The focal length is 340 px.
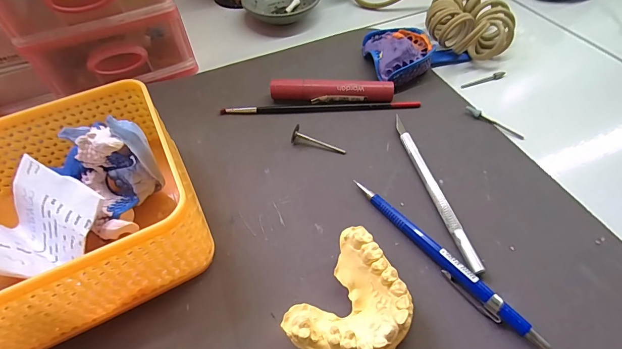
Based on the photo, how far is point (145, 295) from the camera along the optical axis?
0.197 meters

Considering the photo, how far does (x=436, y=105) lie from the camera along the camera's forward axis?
29.5cm

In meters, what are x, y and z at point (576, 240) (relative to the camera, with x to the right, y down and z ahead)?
(0.166, 0.041, 0.213)

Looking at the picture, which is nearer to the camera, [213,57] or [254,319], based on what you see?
[254,319]

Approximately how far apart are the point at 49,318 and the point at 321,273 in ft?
0.468

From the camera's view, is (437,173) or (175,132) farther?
(175,132)

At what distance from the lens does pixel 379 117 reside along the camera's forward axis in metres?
0.288

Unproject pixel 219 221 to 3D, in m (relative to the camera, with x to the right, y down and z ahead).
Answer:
(-0.062, 0.032, 0.232)

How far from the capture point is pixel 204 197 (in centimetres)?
24.5

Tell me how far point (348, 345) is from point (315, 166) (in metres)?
0.133

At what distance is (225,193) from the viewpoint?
0.248 meters

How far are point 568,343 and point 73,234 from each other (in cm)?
27.2

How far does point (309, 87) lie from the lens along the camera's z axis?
0.293 metres

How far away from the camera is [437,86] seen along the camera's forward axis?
12.28 inches

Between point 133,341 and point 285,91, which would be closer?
point 133,341

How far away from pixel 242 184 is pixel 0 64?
10.40 inches

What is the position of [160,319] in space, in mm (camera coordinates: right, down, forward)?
(-87, 84, 197)

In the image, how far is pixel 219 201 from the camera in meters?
0.243

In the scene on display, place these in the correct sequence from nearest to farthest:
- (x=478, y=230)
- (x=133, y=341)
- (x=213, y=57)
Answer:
(x=133, y=341), (x=478, y=230), (x=213, y=57)

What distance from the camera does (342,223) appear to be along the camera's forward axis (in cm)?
22.9

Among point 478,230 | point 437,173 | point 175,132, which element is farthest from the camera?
point 175,132

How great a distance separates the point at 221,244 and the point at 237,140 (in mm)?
94

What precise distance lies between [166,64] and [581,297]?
0.373 meters
